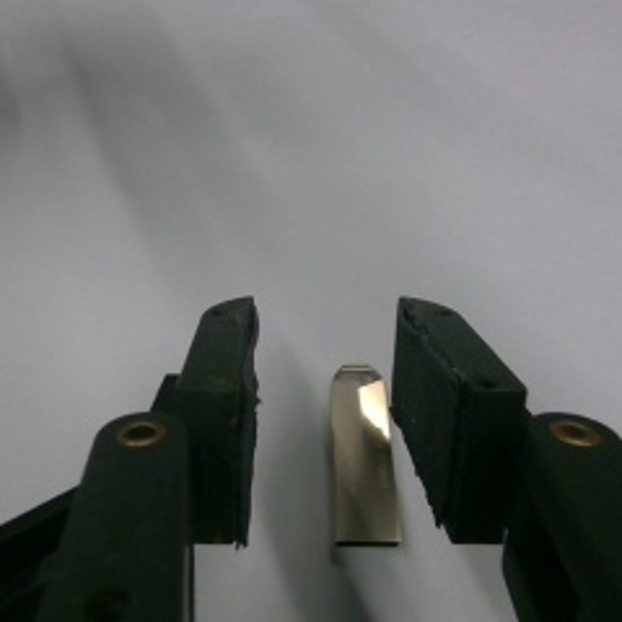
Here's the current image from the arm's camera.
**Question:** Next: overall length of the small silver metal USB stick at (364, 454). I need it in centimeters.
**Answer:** 3.9

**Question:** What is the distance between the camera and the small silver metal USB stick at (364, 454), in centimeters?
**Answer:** 11.6

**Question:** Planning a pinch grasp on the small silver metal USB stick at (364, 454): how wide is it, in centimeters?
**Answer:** 1.3

